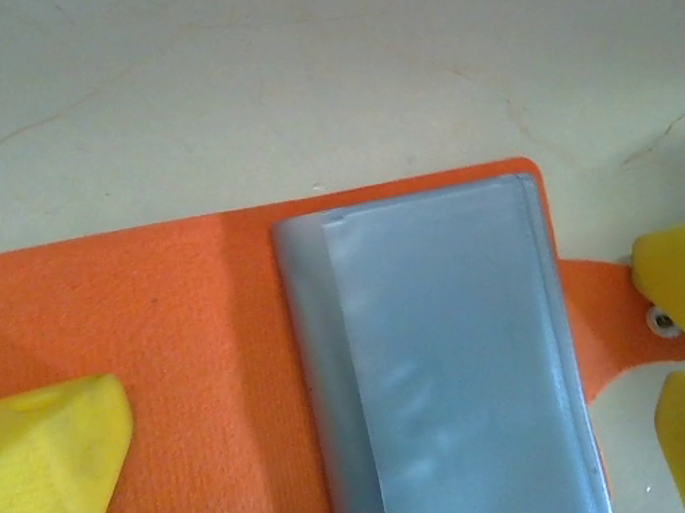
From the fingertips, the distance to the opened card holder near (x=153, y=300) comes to 0.056 m.
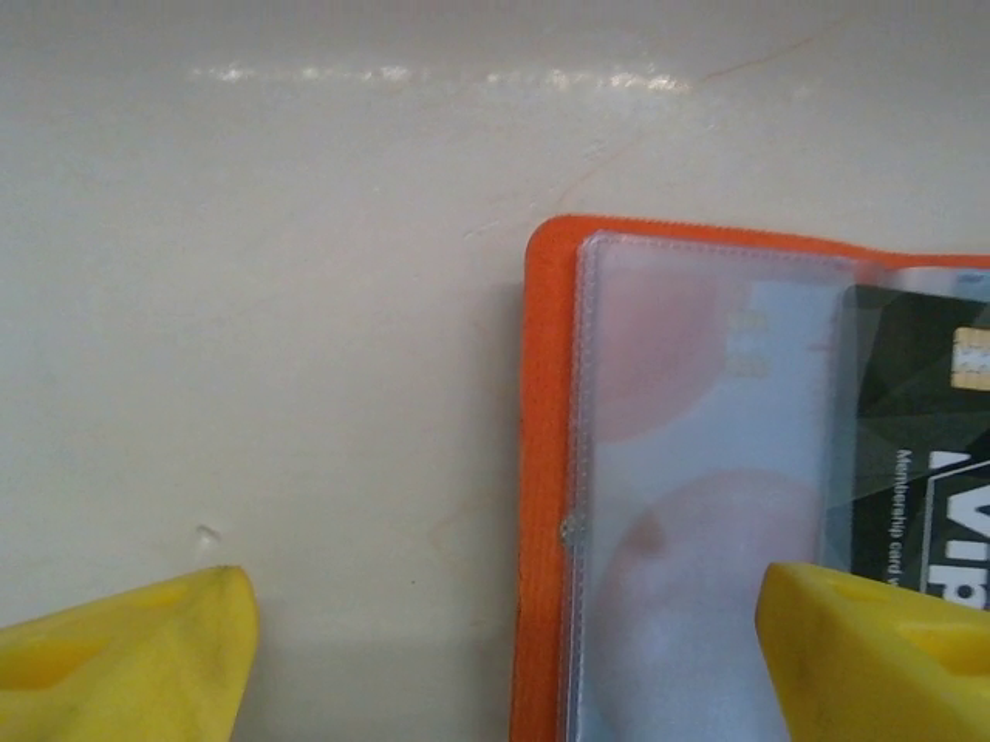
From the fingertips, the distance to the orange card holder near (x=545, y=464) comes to 0.021 m.
